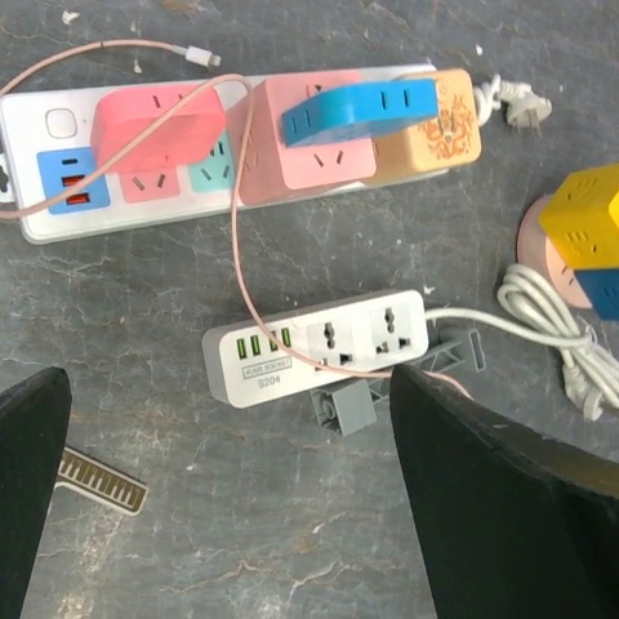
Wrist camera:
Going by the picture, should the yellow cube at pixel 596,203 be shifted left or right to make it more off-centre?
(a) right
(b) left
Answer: (a)
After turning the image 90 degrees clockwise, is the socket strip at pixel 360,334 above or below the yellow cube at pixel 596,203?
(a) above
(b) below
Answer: (a)
